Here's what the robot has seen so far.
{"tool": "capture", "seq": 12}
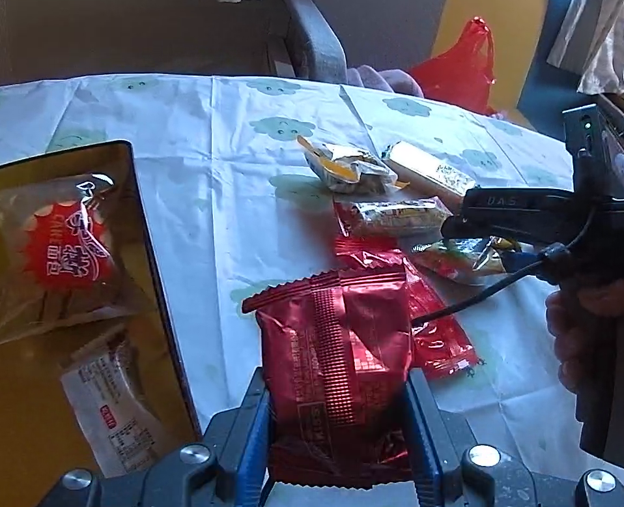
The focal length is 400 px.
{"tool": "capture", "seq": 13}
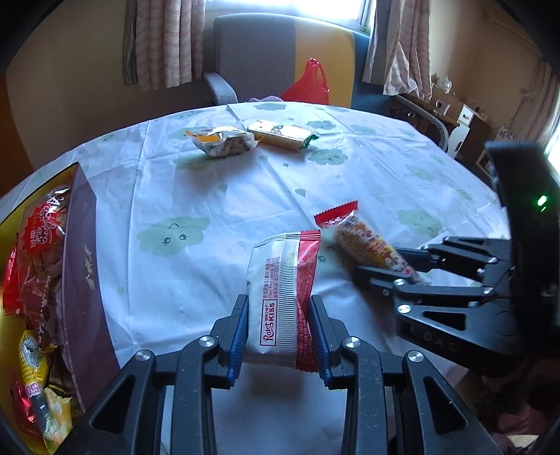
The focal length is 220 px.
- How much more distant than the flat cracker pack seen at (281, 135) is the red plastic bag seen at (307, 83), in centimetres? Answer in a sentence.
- Behind the flat cracker pack seen at (281, 135), at a greater camera distance, sits the red plastic bag seen at (307, 83), by 31.3 centimeters.
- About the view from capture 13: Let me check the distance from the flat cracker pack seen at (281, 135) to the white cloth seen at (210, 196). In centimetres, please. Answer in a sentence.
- The distance from the flat cracker pack seen at (281, 135) to the white cloth seen at (210, 196) is 14.4 centimeters.
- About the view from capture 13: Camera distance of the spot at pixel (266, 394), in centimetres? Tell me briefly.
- The spot at pixel (266, 394) sits 10.8 centimeters from the camera.
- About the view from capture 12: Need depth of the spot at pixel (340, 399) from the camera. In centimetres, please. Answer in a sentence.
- The picture puts the spot at pixel (340, 399) at a depth of 10.1 centimeters.
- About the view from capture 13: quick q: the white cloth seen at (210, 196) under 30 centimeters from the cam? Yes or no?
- Yes
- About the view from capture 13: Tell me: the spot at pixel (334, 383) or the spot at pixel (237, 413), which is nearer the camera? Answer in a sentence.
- Measured from the camera, the closer of the spot at pixel (334, 383) and the spot at pixel (237, 413) is the spot at pixel (334, 383).
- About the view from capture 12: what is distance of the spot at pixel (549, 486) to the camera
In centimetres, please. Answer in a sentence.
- As far as I can tell, the spot at pixel (549, 486) is 6.2 centimeters from the camera.
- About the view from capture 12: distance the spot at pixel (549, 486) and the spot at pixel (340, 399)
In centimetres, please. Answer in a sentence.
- The actual distance between the spot at pixel (549, 486) and the spot at pixel (340, 399) is close to 5.8 centimeters.
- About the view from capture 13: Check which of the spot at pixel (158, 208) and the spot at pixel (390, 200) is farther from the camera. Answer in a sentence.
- Of the spot at pixel (158, 208) and the spot at pixel (390, 200), the one farther from the camera is the spot at pixel (390, 200).
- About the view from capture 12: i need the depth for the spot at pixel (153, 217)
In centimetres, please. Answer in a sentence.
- Relative to the camera, the spot at pixel (153, 217) sits at a depth of 28.2 centimeters.
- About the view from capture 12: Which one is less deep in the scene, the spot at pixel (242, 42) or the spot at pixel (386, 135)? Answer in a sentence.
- When the spot at pixel (242, 42) and the spot at pixel (386, 135) are compared by distance to the camera, the closer is the spot at pixel (386, 135).
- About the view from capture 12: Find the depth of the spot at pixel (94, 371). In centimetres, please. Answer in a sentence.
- The picture puts the spot at pixel (94, 371) at a depth of 17.8 centimeters.
